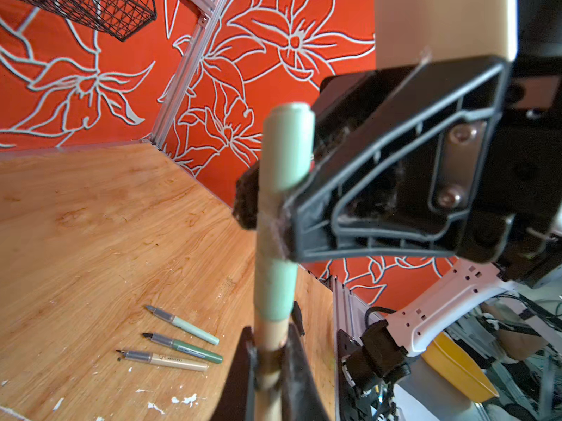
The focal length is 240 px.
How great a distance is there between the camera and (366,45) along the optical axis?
0.600 metres

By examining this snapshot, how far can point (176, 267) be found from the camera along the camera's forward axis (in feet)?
1.437

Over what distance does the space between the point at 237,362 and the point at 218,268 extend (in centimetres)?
45.6

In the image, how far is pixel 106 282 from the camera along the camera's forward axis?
1.111 ft

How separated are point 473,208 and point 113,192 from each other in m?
0.566

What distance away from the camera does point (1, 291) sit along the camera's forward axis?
0.257m

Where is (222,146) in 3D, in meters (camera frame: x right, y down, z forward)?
(-0.189, -0.194, 0.747)

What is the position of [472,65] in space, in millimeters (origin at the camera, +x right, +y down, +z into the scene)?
(60, -42, 77)

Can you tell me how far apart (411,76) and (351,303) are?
2.510 ft

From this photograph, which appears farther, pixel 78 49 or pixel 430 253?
pixel 78 49

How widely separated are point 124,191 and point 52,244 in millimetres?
186

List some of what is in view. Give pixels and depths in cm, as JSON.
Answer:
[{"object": "pale green pen cap", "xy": [285, 145], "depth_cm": 5.5}]

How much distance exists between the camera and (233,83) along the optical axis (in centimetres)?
68.5

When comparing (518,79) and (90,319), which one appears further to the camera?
(90,319)

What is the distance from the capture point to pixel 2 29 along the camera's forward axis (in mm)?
304

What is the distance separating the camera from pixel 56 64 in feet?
1.278

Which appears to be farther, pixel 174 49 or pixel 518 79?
pixel 174 49

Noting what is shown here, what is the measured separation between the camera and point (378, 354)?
17.58 inches
